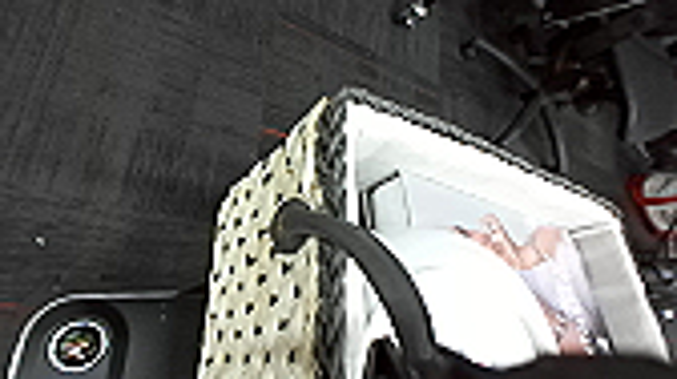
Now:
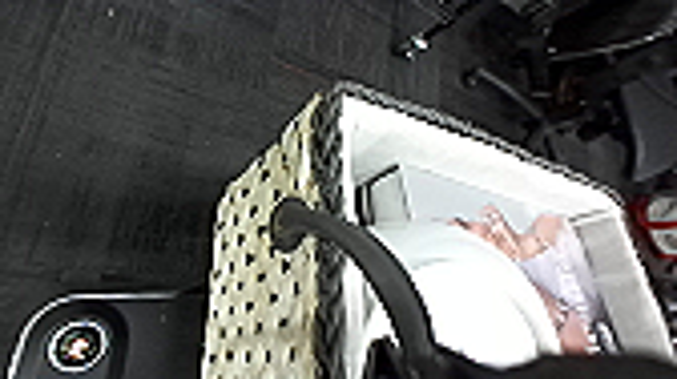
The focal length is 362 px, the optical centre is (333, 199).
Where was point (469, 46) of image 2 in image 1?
[467, 19]
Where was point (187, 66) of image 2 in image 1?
[196, 20]
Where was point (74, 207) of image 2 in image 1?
[90, 144]
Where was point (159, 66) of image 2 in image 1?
[169, 18]
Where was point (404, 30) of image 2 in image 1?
[404, 0]
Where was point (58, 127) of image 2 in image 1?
[75, 68]
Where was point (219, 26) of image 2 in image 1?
out of view
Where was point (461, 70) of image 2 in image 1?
[460, 41]
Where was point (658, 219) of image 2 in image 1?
[654, 195]
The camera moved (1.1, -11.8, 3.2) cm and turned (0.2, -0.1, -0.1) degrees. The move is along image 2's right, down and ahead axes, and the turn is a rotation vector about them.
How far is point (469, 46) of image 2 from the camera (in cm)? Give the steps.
Match in image 1: (467, 19)
Lens distortion: small
Without the rotation = (467, 19) rotated by (-0.2, 0.1, 0.1) degrees = (468, 21)
Parallax in y = 21 - 46 = -25 px
Pixels from centre = 21 - 199 = -178 px
Depth = (focal length · move down - pixels from centre · move ahead) / parallax = (362 · (-11.8) - (-178) · 3.2) / (-25) = (-4271.6 - (-569.6)) / (-25) = -3702 / (-25) = 148.1 cm
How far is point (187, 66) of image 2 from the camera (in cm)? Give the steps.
Match in image 1: (196, 20)
Lens distortion: small
Without the rotation = (196, 20) rotated by (-0.2, 0.1, 0.1) degrees = (197, 21)
Parallax in y = 21 - 66 = -45 px
Pixels from centre = 21 - 199 = -178 px
Depth = (focal length · move down - pixels from centre · move ahead) / parallax = (362 · (-11.8) - (-178) · 3.2) / (-45) = (-4271.6 - (-569.6)) / (-45) = -3702 / (-45) = 82.3 cm
